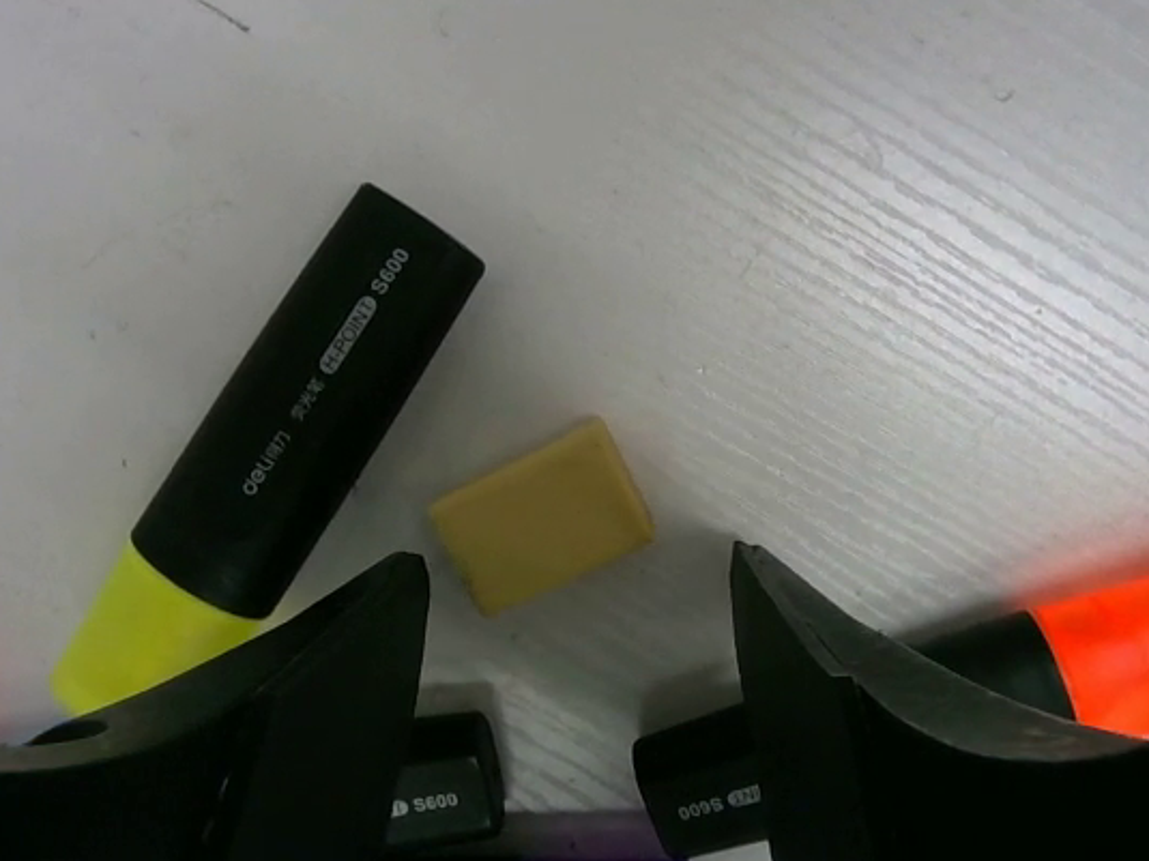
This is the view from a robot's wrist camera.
**Question:** Is the beige eraser at (557, 514)'s width under 3.7 centimeters?
**Answer:** yes

**Question:** how big is the beige eraser at (557, 514) lengthwise
**Answer:** 3.3 centimeters

**Question:** Camera distance of the beige eraser at (557, 514)?
**Answer:** 14.0 centimeters

